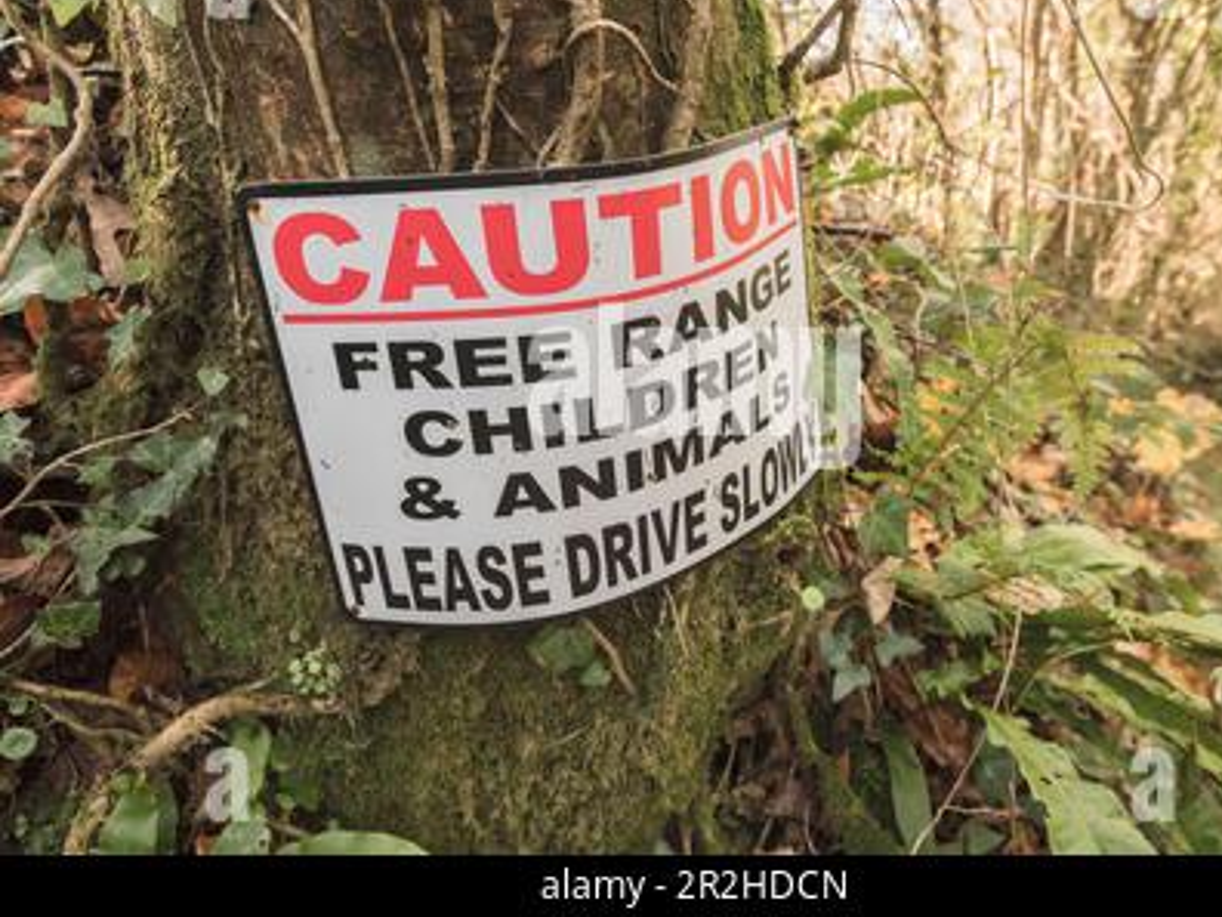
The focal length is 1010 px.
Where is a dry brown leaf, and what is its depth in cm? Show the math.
Location: (106, 230)
Edges: (91, 174), (121, 285)
Apparent size = sqrt((121 - 91)**2 + (285 - 174)**2) = 115 px
Physical size ~ 6.5 cm
Distance = focal length * physical size / apparent size = 1010 * 6.5 / 115 = 57.1 cm
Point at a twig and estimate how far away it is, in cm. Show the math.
Location: (174, 748)
Edges: (63, 844), (334, 705)
Apparent size = sqrt((334 - 63)**2 + (844 - 705)**2) = 305 px
Physical size ~ 16.3 cm
Distance = focal length * physical size / apparent size = 1010 * 16.3 / 305 = 54.0 cm
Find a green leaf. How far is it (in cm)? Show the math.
Location: (1066, 795)
Edges: (979, 708), (1124, 853)
Apparent size = sqrt((1124 - 979)**2 + (853 - 708)**2) = 205 px
Physical size ~ 11.7 cm
Distance = focal length * physical size / apparent size = 1010 * 11.7 / 205 = 57.6 cm
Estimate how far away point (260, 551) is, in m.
0.556
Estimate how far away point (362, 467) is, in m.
0.482
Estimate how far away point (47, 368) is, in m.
0.567
